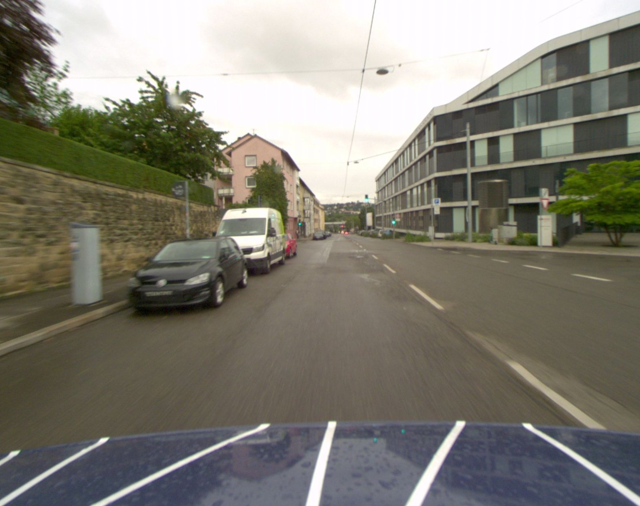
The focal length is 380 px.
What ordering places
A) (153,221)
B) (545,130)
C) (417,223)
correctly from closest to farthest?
1. (153,221)
2. (545,130)
3. (417,223)

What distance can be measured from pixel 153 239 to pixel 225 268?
844cm

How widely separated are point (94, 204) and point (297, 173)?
2098 inches

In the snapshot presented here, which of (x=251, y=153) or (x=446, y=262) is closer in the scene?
(x=446, y=262)

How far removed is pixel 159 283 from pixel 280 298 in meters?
3.15

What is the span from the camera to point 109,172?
13.4 metres

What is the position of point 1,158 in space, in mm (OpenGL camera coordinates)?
(-7601, 2270, -9276)

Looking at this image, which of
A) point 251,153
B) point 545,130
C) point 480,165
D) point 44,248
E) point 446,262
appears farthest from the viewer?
point 251,153

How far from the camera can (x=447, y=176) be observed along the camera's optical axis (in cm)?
4318

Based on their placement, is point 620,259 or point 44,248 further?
point 620,259

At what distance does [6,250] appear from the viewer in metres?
8.79

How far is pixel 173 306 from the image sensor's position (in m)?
7.28

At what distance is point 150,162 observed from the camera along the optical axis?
20.9 metres

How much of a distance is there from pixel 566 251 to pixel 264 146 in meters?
38.2

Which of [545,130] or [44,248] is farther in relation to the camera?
[545,130]

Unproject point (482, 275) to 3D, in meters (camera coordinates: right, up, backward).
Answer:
(6.00, -0.81, -13.78)

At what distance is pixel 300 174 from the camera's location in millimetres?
68609

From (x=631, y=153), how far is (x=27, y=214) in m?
39.1

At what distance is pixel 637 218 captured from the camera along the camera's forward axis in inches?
860

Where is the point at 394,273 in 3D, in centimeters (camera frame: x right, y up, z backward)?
(294, -77, -1478)

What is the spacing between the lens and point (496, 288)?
10.8 metres

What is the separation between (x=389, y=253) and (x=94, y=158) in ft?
62.0

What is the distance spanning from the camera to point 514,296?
9590mm
